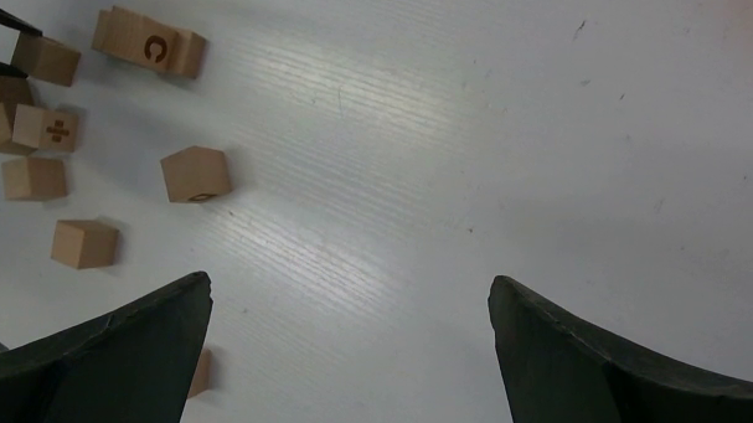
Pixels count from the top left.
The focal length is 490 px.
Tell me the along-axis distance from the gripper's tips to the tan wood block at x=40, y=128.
0.201 m
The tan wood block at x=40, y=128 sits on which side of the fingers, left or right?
left
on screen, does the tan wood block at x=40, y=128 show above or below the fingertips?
above
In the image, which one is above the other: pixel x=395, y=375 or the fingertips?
the fingertips
